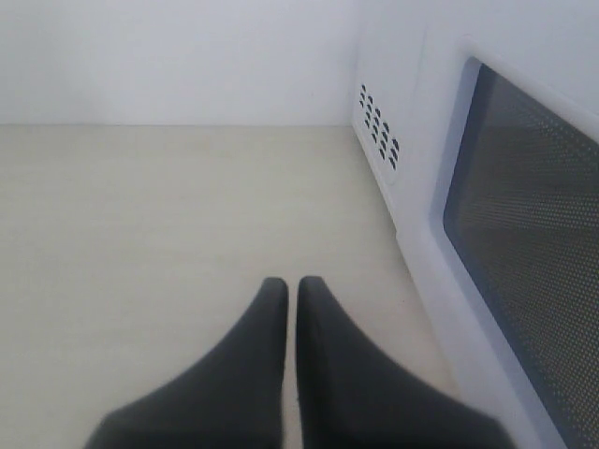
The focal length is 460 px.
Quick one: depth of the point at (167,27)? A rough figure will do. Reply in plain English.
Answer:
It's roughly 57cm from the lens.
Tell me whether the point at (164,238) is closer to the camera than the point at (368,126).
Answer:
yes
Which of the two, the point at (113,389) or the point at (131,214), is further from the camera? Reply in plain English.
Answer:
The point at (131,214) is further away.
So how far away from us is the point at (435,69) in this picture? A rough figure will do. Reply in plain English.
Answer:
34cm from the camera.
